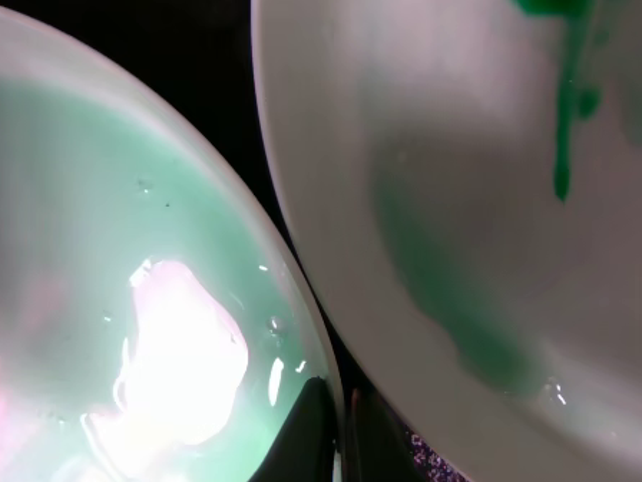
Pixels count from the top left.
**Question:** Estimate the true distance between the plate at (90, 276) and the point at (472, 425).
1) 48 millimetres
2) 89 millimetres
3) 166 millimetres
4) 309 millimetres
**Answer:** 2

**Question:** depth of the point at (300, 48)
1) 54 millimetres
2) 79 millimetres
**Answer:** 2

**Question:** So how far away from us is the point at (33, 69) in this picture?
1) 61 millimetres
2) 221 millimetres
3) 94 millimetres
4) 144 millimetres
**Answer:** 3

**Question:** How far is the plate at (90, 276) from me, looking through this camera?
1) 57 millimetres
2) 107 millimetres
**Answer:** 2

**Question:** What's the camera depth reading for the point at (591, 350)?
1) 90 millimetres
2) 53 millimetres
**Answer:** 1

**Question:** i need the depth for the point at (199, 350)
1) 204 millimetres
2) 103 millimetres
3) 52 millimetres
**Answer:** 2

**Question:** Calculate the distance from the point at (300, 48) to the point at (33, 69).
1) 12 millimetres
2) 20 millimetres
3) 33 millimetres
4) 56 millimetres
**Answer:** 4

**Question:** What's the camera depth reading for the point at (202, 413)?
1) 106 millimetres
2) 227 millimetres
**Answer:** 1

